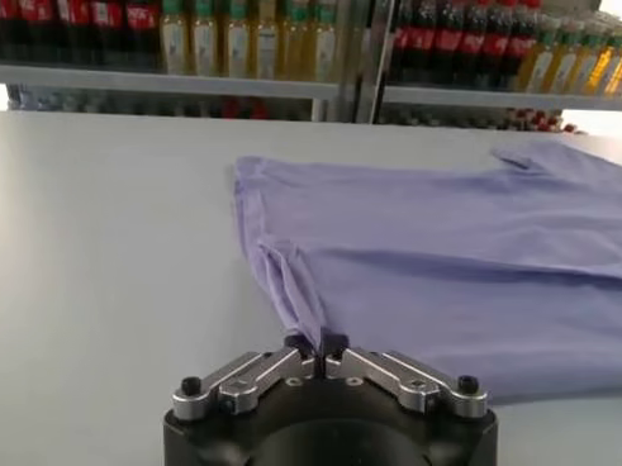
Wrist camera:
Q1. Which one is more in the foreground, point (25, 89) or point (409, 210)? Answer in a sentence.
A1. In the depth comparison of point (25, 89) and point (409, 210), the closer one is point (409, 210).

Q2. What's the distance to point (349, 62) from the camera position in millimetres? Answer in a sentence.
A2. Point (349, 62) lies at roughly 1018 mm from the camera.

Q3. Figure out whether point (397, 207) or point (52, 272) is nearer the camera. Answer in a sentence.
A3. Out of point (52, 272) and point (397, 207), closest to the camera is point (52, 272).

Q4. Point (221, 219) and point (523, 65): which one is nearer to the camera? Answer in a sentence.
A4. From the camera's viewpoint, the closer of point (221, 219) and point (523, 65) is point (221, 219).

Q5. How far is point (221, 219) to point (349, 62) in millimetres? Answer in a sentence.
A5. Taking depth into account, point (221, 219) and point (349, 62) are 799 mm apart.

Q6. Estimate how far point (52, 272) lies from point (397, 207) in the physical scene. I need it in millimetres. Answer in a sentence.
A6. The distance separating point (397, 207) and point (52, 272) is roughly 285 mm.

